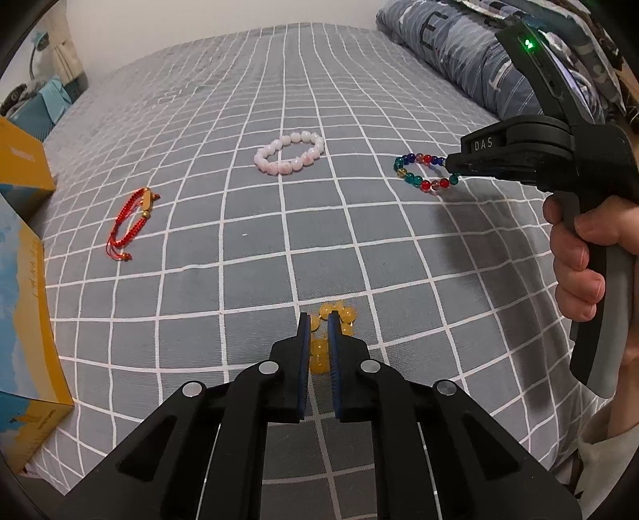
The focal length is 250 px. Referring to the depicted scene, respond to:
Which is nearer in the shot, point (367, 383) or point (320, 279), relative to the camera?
point (367, 383)

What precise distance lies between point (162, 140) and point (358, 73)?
1.473 feet

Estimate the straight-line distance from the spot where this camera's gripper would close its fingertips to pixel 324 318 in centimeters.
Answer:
1.9

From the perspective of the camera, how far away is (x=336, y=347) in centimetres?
9.0

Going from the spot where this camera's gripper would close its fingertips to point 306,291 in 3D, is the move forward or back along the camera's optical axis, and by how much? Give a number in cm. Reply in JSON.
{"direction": "forward", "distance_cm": 2.9}

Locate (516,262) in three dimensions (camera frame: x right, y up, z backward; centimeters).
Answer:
(19.0, 0.0, -17.8)

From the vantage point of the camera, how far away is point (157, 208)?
192mm

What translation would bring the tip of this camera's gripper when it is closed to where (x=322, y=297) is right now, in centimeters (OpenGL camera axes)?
(0.4, 1.3, -2.8)

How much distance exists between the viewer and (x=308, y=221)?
188 mm

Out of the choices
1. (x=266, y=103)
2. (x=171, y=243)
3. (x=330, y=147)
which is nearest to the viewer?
(x=171, y=243)

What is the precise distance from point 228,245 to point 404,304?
0.435 feet

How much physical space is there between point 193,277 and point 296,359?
0.115m

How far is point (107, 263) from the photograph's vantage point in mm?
160

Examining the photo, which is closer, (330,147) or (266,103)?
(330,147)

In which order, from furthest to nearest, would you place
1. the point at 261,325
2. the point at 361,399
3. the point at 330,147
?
the point at 330,147
the point at 261,325
the point at 361,399

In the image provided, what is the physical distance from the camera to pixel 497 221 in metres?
0.202

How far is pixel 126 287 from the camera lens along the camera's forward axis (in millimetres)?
152

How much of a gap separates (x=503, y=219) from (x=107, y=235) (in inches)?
15.95

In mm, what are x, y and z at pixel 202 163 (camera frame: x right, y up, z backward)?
(-124, 107, -229)

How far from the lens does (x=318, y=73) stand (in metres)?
0.436

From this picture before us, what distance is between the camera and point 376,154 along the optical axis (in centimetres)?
24.2

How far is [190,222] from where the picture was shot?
0.183 meters

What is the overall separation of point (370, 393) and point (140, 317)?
163 mm

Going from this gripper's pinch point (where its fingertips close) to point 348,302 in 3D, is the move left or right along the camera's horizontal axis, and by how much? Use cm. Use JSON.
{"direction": "right", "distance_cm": 2.0}

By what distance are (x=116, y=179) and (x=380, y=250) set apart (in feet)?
1.062

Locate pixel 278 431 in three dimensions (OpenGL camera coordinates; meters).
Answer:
(-0.022, -0.095, -0.114)

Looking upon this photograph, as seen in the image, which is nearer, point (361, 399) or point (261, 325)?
point (361, 399)
